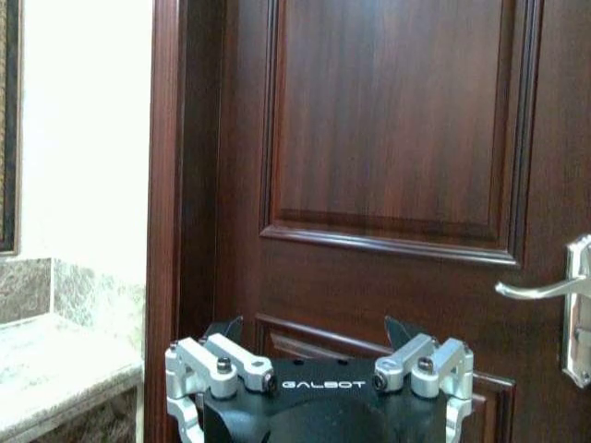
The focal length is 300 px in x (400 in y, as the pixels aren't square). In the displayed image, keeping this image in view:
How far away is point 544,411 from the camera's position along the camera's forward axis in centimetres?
40.4

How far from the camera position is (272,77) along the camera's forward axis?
605 millimetres

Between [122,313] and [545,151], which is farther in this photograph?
[122,313]

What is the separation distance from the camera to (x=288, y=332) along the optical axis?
58.9cm

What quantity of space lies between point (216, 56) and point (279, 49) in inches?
5.51

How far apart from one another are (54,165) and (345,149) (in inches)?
29.81

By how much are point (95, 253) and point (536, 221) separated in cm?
84.4

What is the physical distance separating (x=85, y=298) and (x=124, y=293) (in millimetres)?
145

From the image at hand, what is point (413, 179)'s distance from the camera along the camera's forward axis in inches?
19.09

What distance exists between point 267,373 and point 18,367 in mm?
670

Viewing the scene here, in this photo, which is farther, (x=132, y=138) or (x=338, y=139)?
(x=132, y=138)

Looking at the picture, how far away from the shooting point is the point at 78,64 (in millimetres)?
765

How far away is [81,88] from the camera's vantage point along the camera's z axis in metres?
0.76

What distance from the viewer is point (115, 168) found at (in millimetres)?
685

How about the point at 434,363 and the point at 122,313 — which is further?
the point at 122,313

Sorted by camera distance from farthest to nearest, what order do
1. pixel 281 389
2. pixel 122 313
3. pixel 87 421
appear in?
pixel 122 313, pixel 87 421, pixel 281 389

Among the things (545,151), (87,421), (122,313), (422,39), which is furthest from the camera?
(122,313)

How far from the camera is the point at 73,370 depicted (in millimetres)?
551

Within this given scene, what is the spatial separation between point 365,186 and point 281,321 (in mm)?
254

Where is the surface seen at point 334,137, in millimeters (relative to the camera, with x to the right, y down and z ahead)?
(70, -119, 547)

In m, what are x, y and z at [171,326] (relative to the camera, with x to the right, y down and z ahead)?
(-0.242, 0.149, 0.583)

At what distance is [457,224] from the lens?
17.92 inches

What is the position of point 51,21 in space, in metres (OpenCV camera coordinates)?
(-0.625, -0.387, 0.775)
